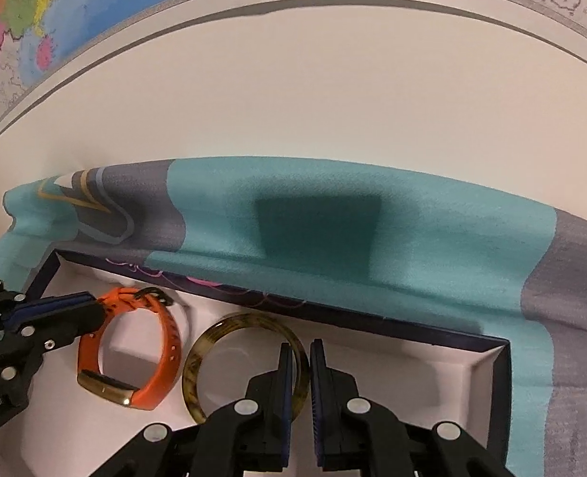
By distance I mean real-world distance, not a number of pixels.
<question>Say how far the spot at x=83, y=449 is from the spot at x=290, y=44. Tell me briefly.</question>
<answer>Straight line: 9.8 inches.</answer>
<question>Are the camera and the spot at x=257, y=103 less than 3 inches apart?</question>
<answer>No</answer>
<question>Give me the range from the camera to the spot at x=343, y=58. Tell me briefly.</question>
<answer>Around 4.9 inches.</answer>
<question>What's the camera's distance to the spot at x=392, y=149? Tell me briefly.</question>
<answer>Around 5.9 inches.</answer>
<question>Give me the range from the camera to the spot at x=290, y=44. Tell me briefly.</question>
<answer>4.9 inches.</answer>
